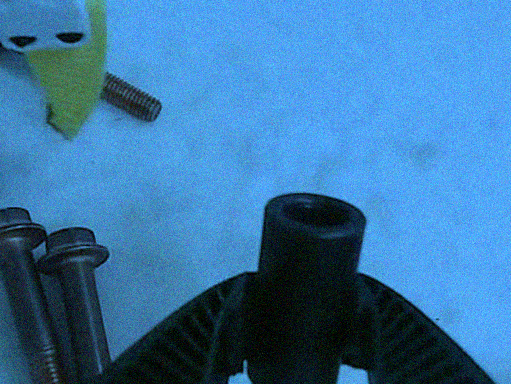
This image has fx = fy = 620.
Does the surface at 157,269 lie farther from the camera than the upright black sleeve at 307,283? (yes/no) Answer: yes
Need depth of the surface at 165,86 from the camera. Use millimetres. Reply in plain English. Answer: I'd say 253 millimetres.
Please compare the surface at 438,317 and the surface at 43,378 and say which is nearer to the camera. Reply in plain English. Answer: That's the surface at 43,378.
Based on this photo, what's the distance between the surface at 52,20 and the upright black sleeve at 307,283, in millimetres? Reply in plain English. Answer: About 82 millimetres apart.
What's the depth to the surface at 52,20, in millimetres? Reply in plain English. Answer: Its depth is about 145 millimetres.
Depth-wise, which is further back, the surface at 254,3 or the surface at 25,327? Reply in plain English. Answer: The farther one is the surface at 254,3.
